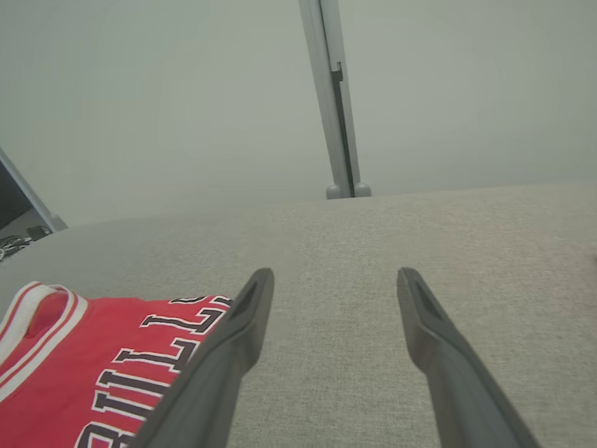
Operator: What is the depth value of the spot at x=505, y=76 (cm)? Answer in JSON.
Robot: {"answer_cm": 55.8}
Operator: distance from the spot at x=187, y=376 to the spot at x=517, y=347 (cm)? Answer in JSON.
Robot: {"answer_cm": 22.2}
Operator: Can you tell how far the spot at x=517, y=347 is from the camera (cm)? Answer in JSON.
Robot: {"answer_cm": 19.1}
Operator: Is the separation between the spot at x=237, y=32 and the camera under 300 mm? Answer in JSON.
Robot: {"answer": false}
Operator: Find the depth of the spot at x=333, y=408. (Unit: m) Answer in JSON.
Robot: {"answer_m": 0.190}
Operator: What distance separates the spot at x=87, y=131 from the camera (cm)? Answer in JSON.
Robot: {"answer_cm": 88.8}
